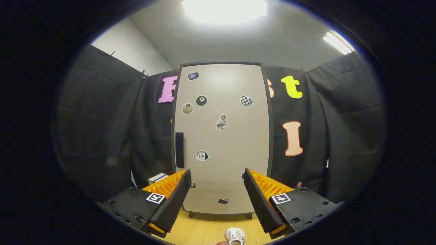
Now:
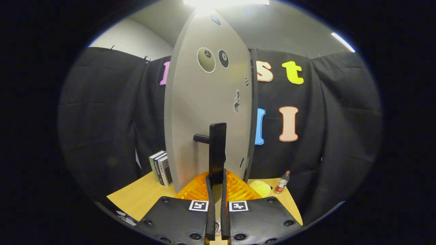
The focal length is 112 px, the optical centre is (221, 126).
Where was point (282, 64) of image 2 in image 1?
[282, 80]
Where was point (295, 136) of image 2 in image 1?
[300, 150]
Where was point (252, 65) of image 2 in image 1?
[264, 80]
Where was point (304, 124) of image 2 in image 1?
[307, 137]
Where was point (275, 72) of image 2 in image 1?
[275, 88]
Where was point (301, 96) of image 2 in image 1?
[301, 110]
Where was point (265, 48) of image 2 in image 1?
[265, 64]
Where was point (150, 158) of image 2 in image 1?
[149, 180]
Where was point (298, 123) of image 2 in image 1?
[302, 136]
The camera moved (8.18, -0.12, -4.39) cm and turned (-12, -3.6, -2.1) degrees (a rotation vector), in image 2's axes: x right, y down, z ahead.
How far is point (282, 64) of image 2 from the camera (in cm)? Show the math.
Same point in image 1: (282, 80)
Lens distortion: too large to triangulate
Depth by eye ≈ 72.7 cm
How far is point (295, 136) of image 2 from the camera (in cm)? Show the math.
Same point in image 1: (300, 150)
Lens distortion: too large to triangulate
Depth by eye ≈ 76.3 cm
